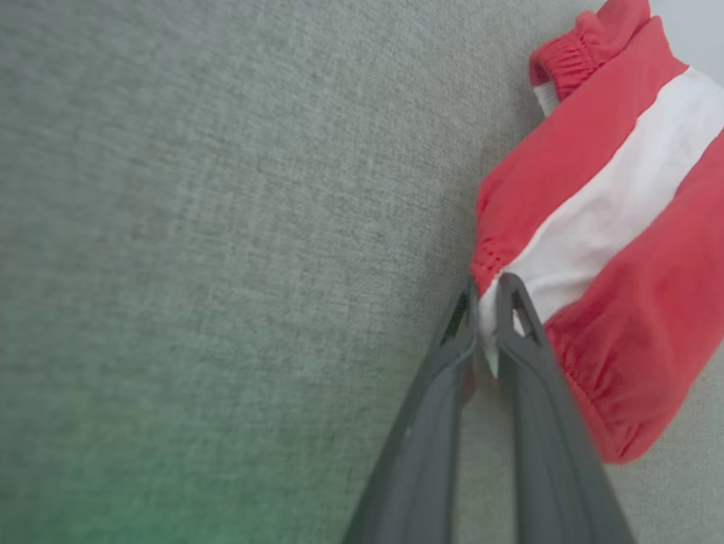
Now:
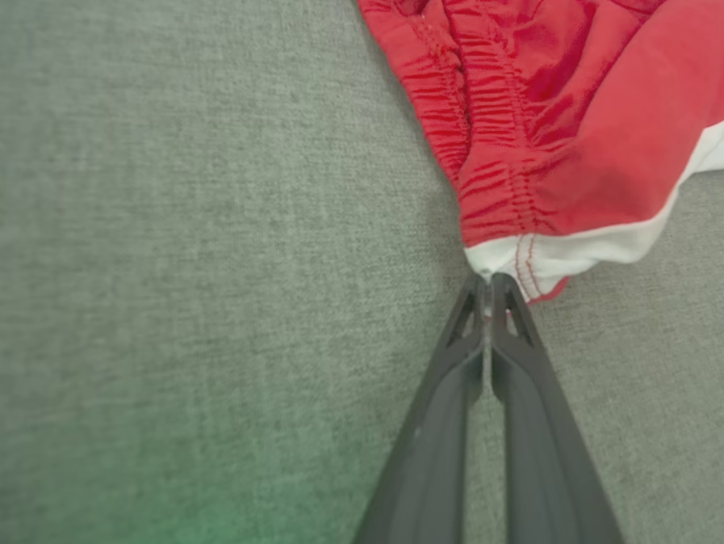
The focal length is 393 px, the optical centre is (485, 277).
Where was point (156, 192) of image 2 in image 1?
[219, 0]
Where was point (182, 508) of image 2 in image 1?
[136, 271]
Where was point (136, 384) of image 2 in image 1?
[137, 143]
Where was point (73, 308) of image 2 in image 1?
[105, 50]
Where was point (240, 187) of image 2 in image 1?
[294, 37]
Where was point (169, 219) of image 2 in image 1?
[223, 27]
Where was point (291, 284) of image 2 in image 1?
[309, 135]
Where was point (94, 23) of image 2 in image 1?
out of view
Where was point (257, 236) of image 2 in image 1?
[294, 82]
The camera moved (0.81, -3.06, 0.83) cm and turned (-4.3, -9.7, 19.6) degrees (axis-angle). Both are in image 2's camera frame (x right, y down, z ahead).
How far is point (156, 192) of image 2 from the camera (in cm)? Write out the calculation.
Same point in image 1: (219, 0)
Lens distortion: too large to triangulate
Depth ≈ 8.7 cm
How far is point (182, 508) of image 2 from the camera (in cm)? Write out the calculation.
Same point in image 1: (136, 271)
Lens distortion: too large to triangulate
Depth ≈ 7.0 cm
